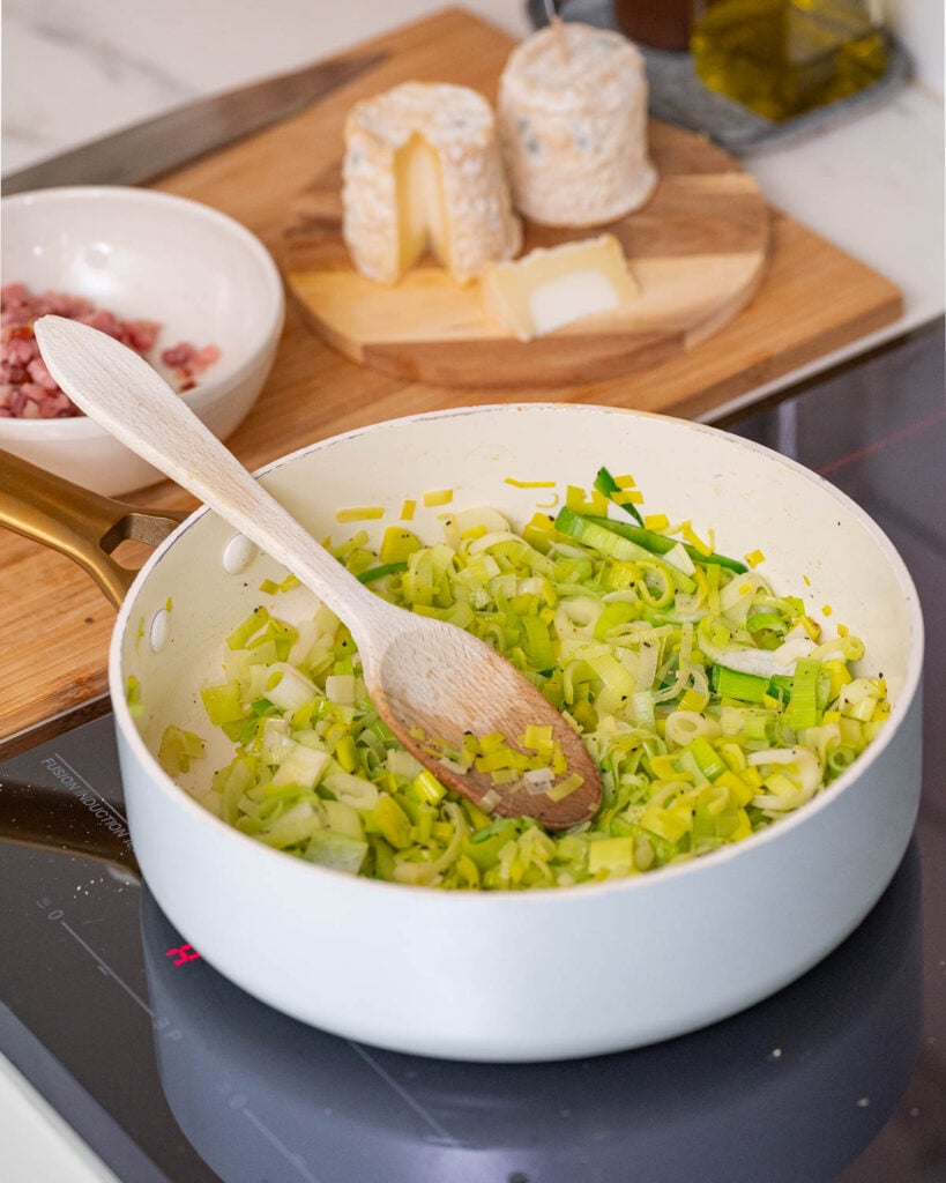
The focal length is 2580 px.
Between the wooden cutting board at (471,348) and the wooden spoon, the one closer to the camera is the wooden spoon.
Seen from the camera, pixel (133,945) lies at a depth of 799 mm.
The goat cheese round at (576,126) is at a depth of 1046 mm.
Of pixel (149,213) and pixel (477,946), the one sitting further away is pixel (149,213).
